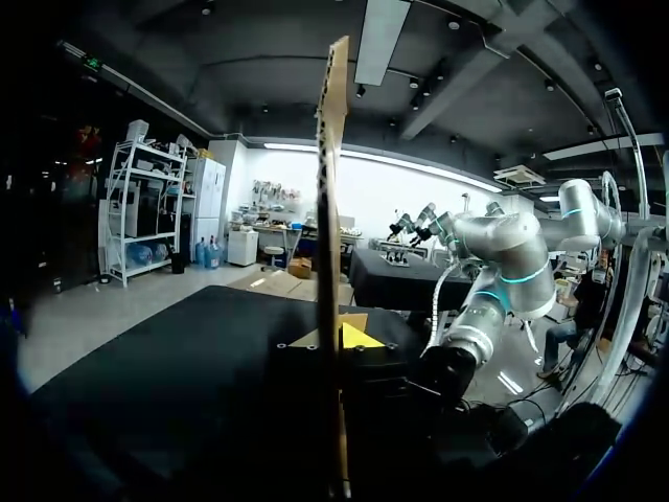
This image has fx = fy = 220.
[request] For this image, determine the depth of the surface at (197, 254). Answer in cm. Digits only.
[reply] 322.4
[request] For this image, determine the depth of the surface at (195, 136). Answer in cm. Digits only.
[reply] 372.2
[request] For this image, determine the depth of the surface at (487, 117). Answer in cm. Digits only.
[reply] 275.1
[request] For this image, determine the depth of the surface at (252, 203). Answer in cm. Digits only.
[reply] 481.9
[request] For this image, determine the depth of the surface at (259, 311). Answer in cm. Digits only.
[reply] 57.4
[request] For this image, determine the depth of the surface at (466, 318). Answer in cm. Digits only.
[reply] 31.1
